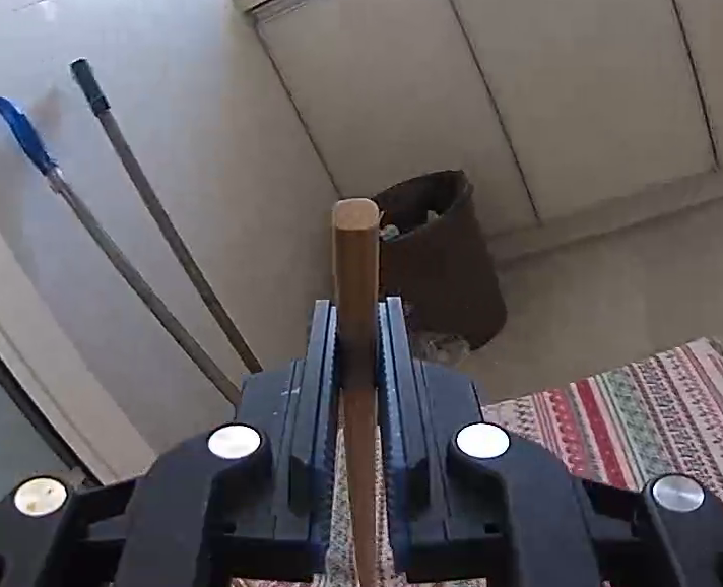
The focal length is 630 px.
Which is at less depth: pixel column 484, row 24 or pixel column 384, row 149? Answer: pixel column 484, row 24
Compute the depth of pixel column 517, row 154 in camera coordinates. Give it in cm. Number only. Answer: 121.8
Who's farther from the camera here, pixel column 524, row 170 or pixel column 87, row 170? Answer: pixel column 524, row 170
